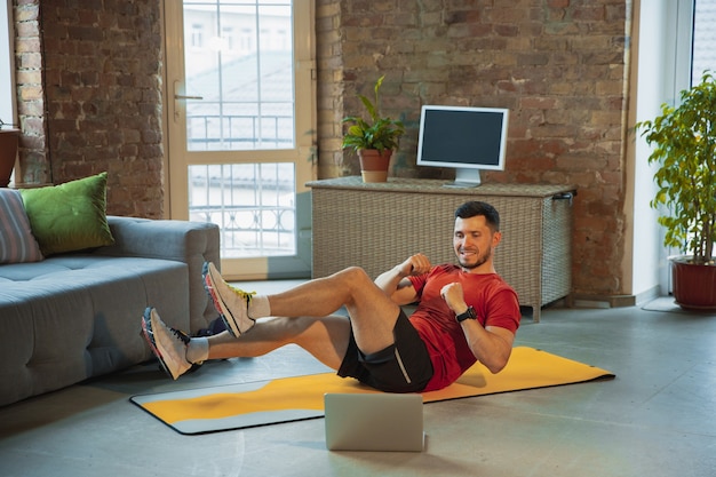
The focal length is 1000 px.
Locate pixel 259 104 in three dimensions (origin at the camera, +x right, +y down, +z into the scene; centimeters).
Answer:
(-62, -84, 624)

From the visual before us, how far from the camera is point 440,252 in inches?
214

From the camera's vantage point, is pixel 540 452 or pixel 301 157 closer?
pixel 540 452

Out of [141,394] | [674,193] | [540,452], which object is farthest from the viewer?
[674,193]

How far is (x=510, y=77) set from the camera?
573 cm

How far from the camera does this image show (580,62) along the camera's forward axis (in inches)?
219

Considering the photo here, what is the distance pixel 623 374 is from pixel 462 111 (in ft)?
6.39

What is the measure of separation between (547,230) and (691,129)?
3.29 feet

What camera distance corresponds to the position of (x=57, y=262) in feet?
14.6

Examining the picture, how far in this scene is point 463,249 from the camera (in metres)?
3.72

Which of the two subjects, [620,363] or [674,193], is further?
[674,193]

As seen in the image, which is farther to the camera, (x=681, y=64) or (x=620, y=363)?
(x=681, y=64)

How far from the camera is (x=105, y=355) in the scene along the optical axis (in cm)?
408

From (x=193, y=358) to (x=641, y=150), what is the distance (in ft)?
10.2

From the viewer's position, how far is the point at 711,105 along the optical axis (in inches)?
208

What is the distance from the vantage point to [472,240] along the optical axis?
3.70 meters

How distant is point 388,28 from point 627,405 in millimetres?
3035

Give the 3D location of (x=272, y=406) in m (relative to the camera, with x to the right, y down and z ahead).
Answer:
(-0.32, 0.62, 3.68)

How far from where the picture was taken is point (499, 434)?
3410 mm

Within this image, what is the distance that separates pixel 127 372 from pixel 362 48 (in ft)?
8.86

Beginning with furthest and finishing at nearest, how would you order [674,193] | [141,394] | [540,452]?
[674,193] → [141,394] → [540,452]

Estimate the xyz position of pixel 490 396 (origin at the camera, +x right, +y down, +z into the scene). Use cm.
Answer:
(51, 61, 384)

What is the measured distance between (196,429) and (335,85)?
3234 millimetres
